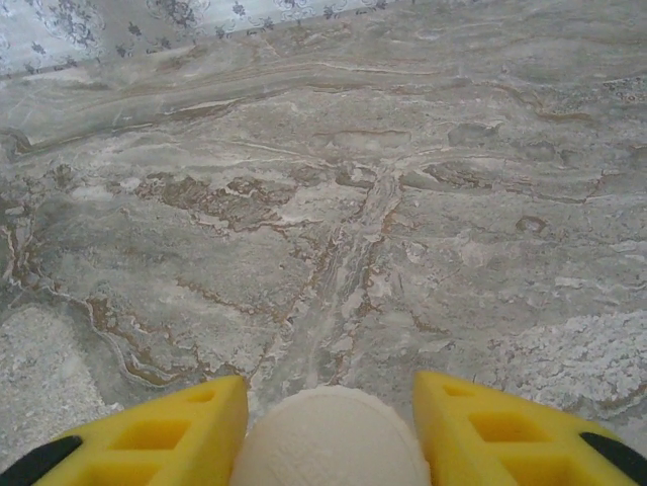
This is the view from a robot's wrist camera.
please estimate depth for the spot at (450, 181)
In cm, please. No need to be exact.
about 24 cm

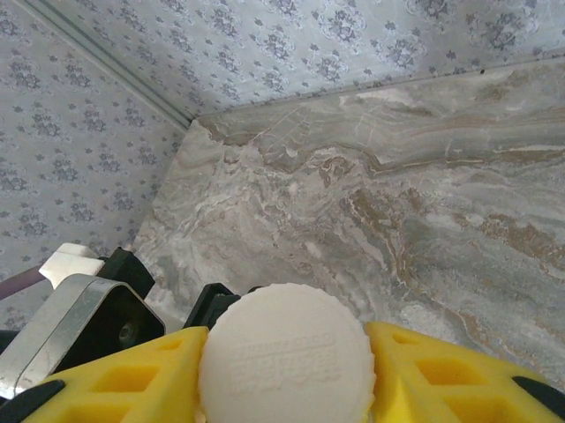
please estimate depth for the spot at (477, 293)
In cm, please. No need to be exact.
about 32 cm

